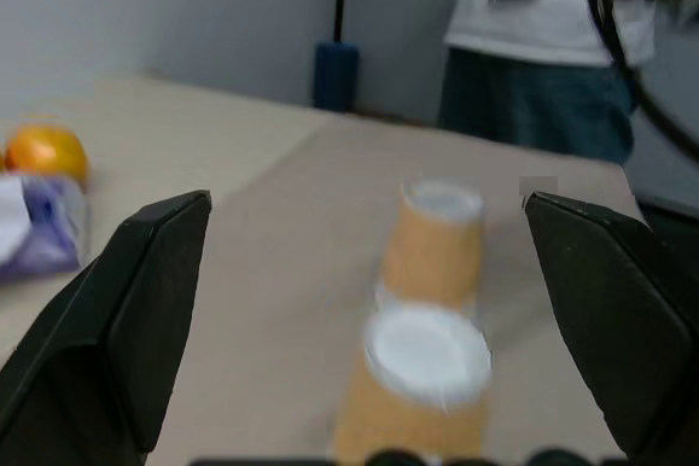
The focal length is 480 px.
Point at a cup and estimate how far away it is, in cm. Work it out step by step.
Pixel: (415, 398)
Opposite edges: (349, 383), (488, 383)
Size in pixels = 488 - 349 = 139 px
Actual size ≈ 5.4 cm
Distance = focal length × actual size / size in pixels = 480 × 5.4 / 139 = 18.6 cm
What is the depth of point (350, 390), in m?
0.20
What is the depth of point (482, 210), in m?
0.31
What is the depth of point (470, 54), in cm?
89.2
